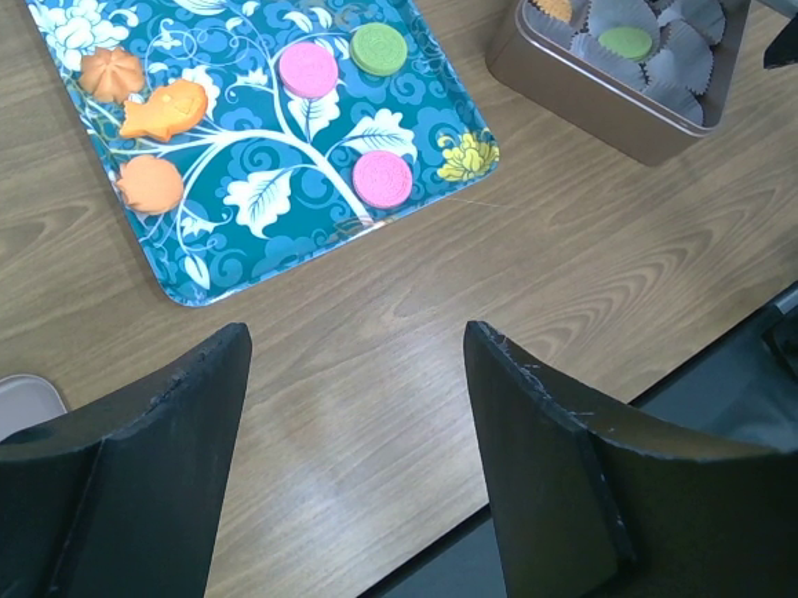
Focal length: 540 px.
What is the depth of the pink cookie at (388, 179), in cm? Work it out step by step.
True span ≈ 4.3 cm
Edge pixels: (353, 179), (411, 179)
Apparent span = 411 - 353 = 58 px
Depth = focal length · true span / apparent span = 540 · 4.3 / 58 = 40.0 cm
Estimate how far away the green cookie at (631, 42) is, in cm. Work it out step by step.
True span ≈ 4.0 cm
Edge pixels: (607, 30), (649, 51)
Apparent span = √((649 - 607)² + (51 - 30)²) = 47 px
Depth = focal length · true span / apparent span = 540 · 4.0 / 47 = 46.0 cm
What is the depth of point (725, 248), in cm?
45.6
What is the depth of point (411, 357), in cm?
36.9
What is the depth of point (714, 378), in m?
0.417
